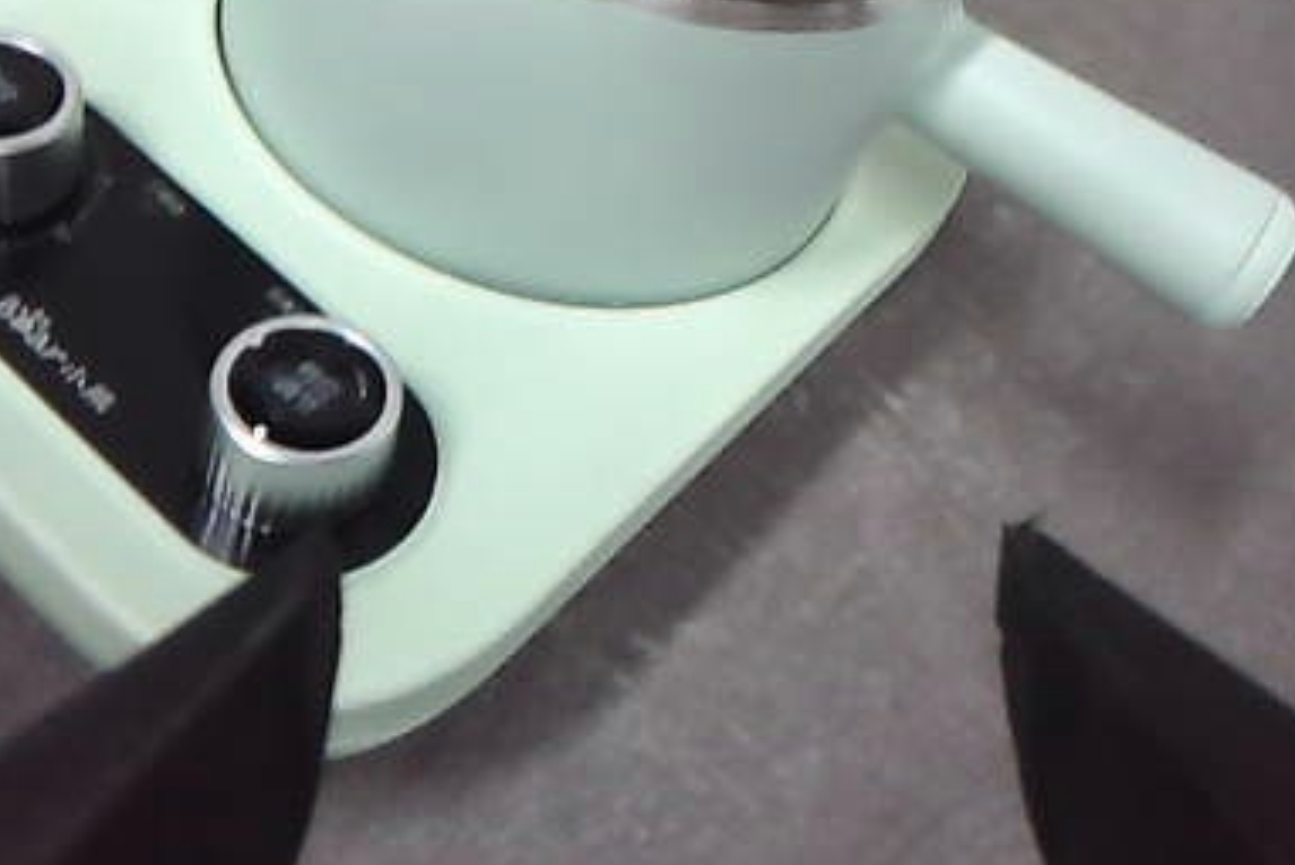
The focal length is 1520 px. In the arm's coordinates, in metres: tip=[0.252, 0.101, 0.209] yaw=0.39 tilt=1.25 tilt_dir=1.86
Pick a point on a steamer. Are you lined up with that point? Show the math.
Steamer: pixel (537, 83)
Spot straight below the gripper: below the picture
Error right in the picture: about -0.007 m
Error up in the picture: about 0.151 m
Picture right, in the arm's axes = (cos(yaw), sin(yaw)) = (cos(0.39), sin(0.39)) = (0.925, 0.380)
Picture up, in the arm's axes = (-sin(yaw), cos(yaw)) = (-0.380, 0.925)
Move = error right * picture right + error up * picture up = -0.007 * (0.925, 0.380) + 0.151 * (-0.380, 0.925) = (-0.064, 0.137) m
Target = tip + move = (0.252, 0.101) + (-0.064, 0.137) = (0.188, 0.238) m
Length of the move = sqrt((-0.064)^2 + 0.137^2) = 0.151 m
Lined up (within 0.02 m)? 0.151 >= 0.02, so no
